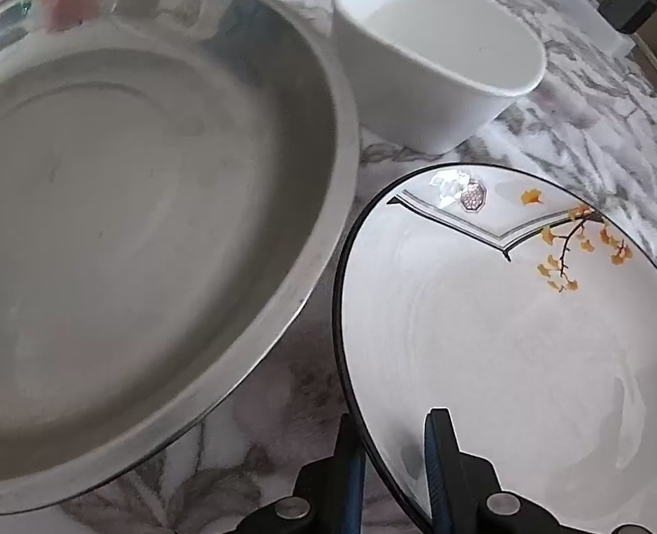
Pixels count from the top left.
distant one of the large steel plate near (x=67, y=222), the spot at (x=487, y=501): The large steel plate near (x=67, y=222)
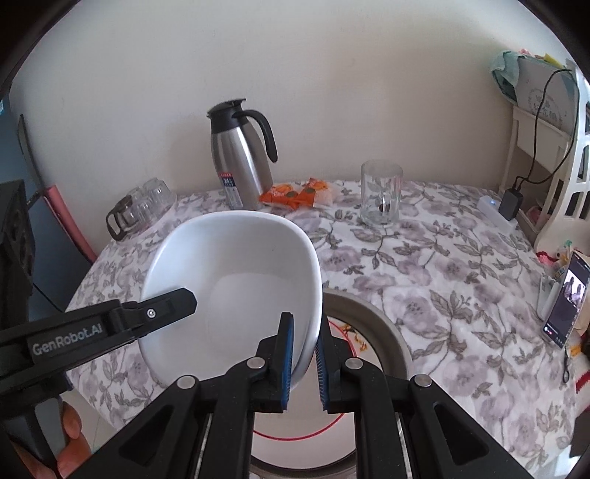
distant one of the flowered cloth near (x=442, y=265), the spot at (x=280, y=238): The flowered cloth near (x=442, y=265)
